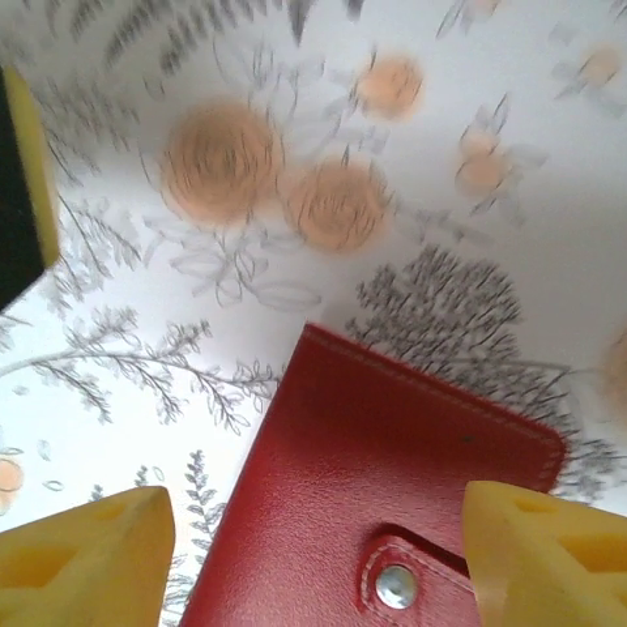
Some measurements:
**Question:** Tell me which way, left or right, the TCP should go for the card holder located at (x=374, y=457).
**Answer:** Right.

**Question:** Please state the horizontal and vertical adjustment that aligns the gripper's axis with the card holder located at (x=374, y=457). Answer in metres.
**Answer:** Right 0.016 m; down 0.021 m.

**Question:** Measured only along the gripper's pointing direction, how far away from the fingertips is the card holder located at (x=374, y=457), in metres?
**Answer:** 0.037 m.

